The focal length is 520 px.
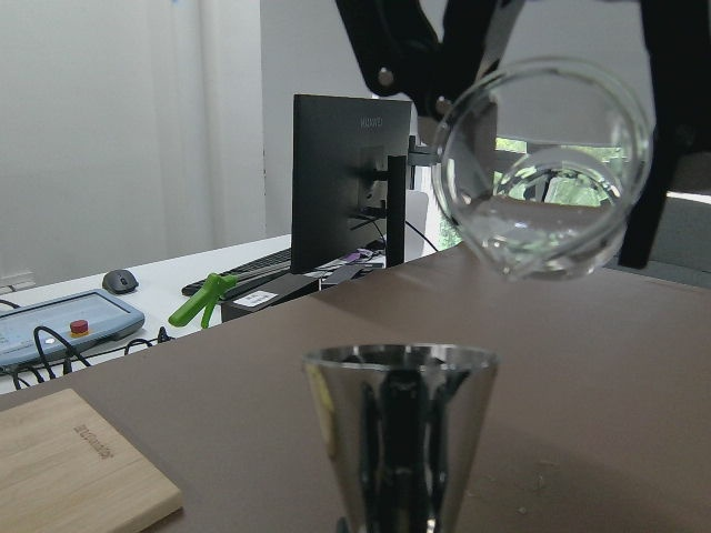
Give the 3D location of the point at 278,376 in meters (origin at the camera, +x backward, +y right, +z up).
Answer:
(-0.649, -0.098, -0.135)

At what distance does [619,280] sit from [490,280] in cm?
27.2

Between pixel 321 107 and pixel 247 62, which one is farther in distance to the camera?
pixel 247 62

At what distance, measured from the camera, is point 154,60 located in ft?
8.427

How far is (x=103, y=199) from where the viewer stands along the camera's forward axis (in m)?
2.544

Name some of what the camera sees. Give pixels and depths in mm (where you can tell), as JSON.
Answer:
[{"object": "jigger", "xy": [401, 434], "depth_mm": 135}, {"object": "glass", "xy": [543, 168]}]

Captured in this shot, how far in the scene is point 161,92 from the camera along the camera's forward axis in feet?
8.510

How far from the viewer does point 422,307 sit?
2.922 feet

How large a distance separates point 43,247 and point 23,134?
0.504 meters

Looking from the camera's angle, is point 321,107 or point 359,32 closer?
point 359,32

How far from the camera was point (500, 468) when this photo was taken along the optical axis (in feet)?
1.616

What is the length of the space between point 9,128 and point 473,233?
2.613 m

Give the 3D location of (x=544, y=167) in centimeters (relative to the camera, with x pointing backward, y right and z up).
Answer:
(-12.2, 4.5, 2.4)

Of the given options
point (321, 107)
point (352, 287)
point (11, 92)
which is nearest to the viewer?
point (321, 107)

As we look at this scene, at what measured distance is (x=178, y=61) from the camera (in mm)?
2377

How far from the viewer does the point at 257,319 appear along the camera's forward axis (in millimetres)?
819

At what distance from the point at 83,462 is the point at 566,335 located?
657mm

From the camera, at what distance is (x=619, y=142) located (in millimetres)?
117
